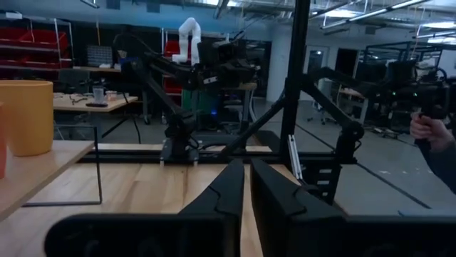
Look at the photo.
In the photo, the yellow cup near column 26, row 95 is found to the left of the gripper.
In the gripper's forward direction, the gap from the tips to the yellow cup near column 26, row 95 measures 26.7 cm.
